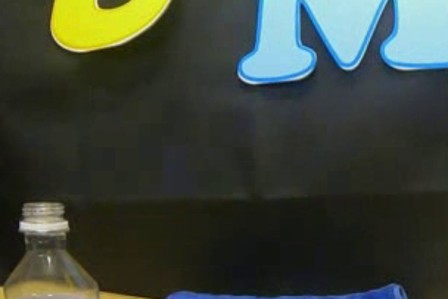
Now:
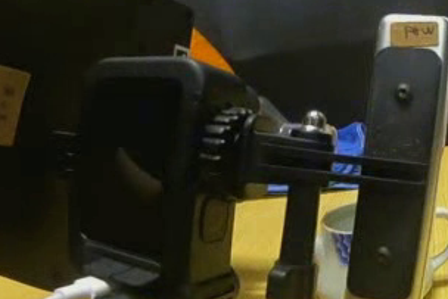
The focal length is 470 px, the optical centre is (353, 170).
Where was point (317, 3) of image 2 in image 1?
[365, 144]
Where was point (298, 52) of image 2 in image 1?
[336, 198]
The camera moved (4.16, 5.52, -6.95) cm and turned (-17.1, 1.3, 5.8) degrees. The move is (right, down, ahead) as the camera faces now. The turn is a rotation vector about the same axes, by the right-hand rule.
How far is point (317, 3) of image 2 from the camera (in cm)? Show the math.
Match in image 1: (365, 144)
Lens distortion: too large to triangulate
Depth ≈ 65.2 cm
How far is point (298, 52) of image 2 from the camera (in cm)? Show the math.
Match in image 1: (336, 198)
Lens distortion: too large to triangulate
Depth ≈ 67.9 cm
